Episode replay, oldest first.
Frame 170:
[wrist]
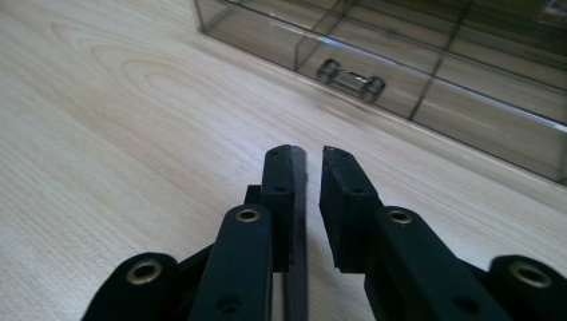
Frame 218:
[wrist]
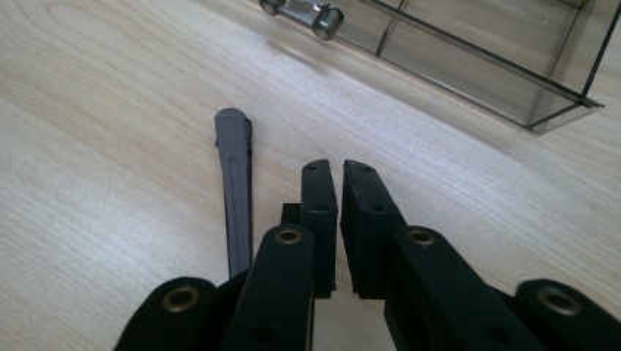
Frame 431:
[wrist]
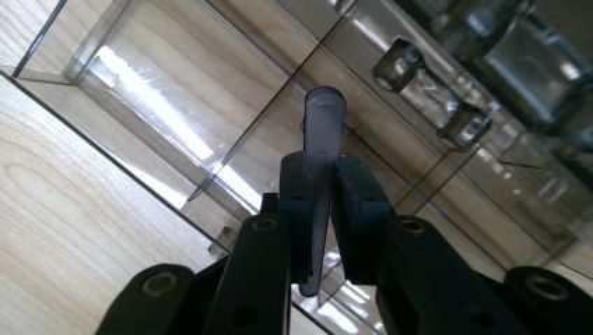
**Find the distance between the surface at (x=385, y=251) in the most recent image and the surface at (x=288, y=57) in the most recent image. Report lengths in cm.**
The straight-line distance between the surface at (x=385, y=251) in the most recent image and the surface at (x=288, y=57) in the most recent image is 9.3 cm.

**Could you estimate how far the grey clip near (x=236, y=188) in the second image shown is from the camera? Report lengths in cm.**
From where the picture was taken, the grey clip near (x=236, y=188) in the second image shown is about 12.4 cm away.

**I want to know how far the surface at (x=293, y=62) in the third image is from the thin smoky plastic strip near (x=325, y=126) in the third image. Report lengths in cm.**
The distance separating the surface at (x=293, y=62) in the third image and the thin smoky plastic strip near (x=325, y=126) in the third image is roughly 5.6 cm.

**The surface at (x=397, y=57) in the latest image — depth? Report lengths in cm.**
The surface at (x=397, y=57) in the latest image appears at a camera distance of 7.7 cm.

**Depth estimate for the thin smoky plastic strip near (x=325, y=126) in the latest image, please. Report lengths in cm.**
The z-distance from the camera to the thin smoky plastic strip near (x=325, y=126) in the latest image is 8.7 cm.

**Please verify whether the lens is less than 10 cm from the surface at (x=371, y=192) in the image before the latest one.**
Yep

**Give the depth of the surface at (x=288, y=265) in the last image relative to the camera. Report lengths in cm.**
Looking through the camera, the surface at (x=288, y=265) in the last image is about 6.2 cm away.

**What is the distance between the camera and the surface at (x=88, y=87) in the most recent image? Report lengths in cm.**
Measured from the camera, the surface at (x=88, y=87) in the most recent image is 13.3 cm away.

